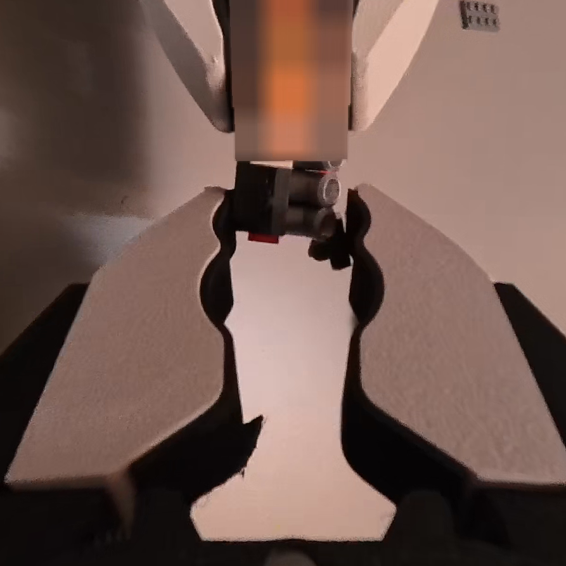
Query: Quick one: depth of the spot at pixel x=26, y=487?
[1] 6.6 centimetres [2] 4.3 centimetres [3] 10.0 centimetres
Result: [1] 6.6 centimetres
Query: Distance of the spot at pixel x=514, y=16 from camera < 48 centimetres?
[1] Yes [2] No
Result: [1] Yes
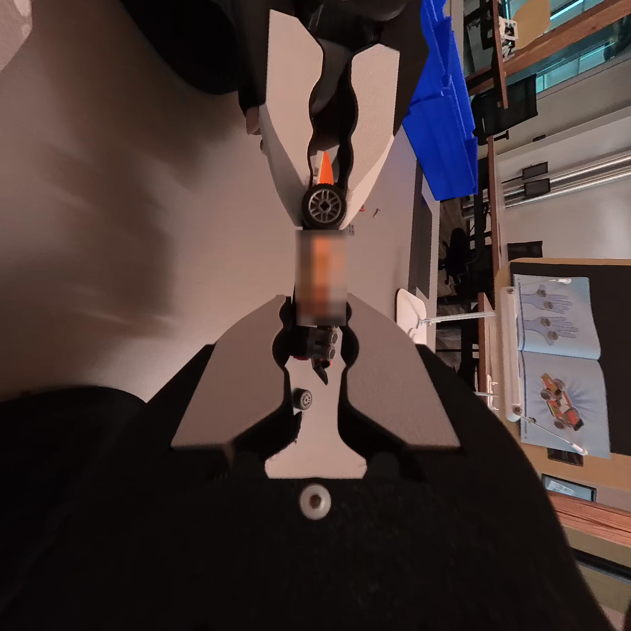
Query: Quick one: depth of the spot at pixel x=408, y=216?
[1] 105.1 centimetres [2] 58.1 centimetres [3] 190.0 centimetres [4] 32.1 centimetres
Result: [2] 58.1 centimetres
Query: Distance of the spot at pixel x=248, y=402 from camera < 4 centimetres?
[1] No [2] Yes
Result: [1] No
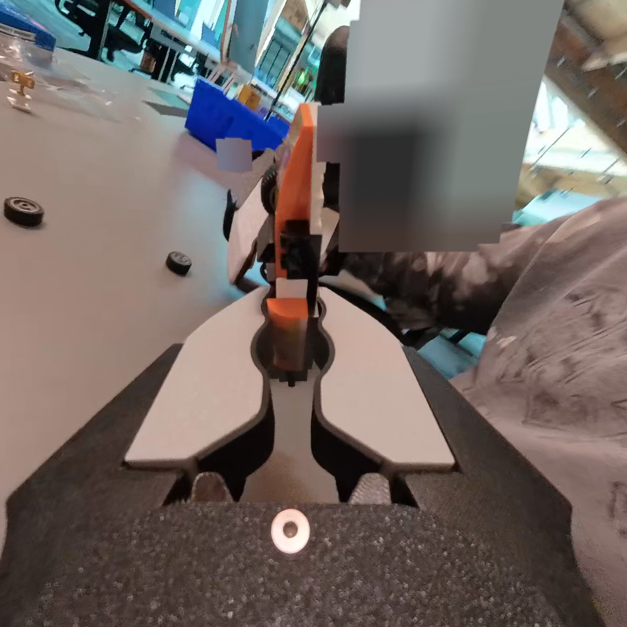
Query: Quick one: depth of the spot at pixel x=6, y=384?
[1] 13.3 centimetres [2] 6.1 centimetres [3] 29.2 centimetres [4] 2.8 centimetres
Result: [1] 13.3 centimetres
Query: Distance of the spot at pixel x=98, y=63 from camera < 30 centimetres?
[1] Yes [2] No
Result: [2] No
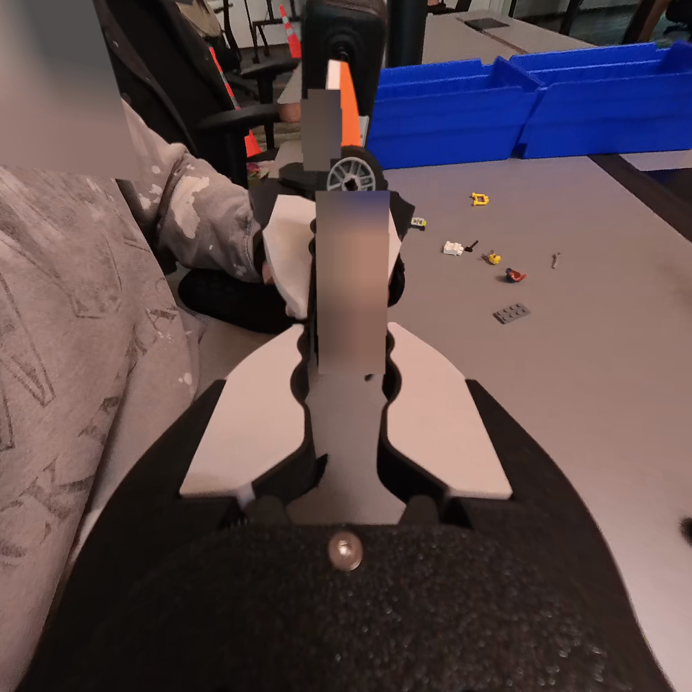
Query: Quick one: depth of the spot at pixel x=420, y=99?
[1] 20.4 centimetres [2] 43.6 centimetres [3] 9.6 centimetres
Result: [2] 43.6 centimetres
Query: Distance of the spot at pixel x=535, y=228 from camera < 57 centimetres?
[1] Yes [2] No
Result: [1] Yes
